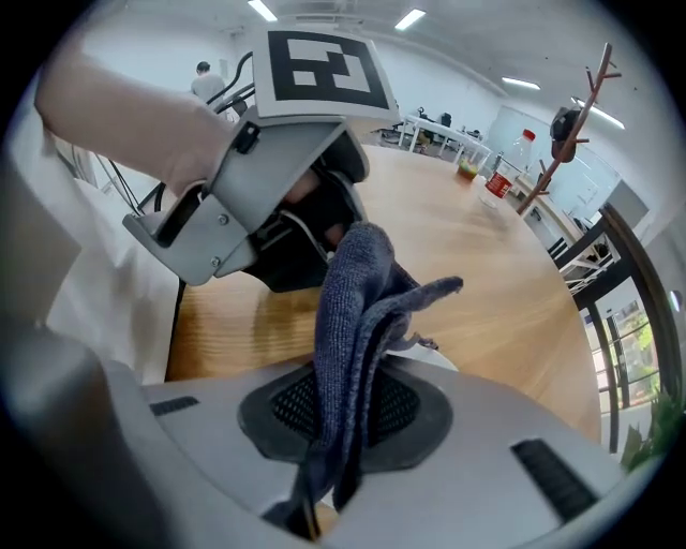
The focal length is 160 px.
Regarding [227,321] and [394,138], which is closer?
[227,321]

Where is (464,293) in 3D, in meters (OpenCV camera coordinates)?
(0.143, 0.025, 0.171)

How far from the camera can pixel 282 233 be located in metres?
0.118

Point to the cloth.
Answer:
[359,321]

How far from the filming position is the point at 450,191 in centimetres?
32.5

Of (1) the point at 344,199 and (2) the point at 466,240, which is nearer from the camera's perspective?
(1) the point at 344,199

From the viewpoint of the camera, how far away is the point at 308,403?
73 millimetres

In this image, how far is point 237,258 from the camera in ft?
0.254

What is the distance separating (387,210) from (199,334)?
283mm

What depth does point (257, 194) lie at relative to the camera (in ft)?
0.176

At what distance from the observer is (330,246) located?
0.292ft

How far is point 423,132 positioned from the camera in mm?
2769

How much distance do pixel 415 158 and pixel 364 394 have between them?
59.4cm

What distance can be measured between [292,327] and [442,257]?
19.8 cm

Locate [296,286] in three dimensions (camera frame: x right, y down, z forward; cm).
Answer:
(-4.4, 1.3, 13.9)

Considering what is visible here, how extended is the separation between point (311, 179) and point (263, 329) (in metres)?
0.125

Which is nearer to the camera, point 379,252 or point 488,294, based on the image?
point 379,252

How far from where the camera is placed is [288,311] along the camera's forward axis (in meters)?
0.142
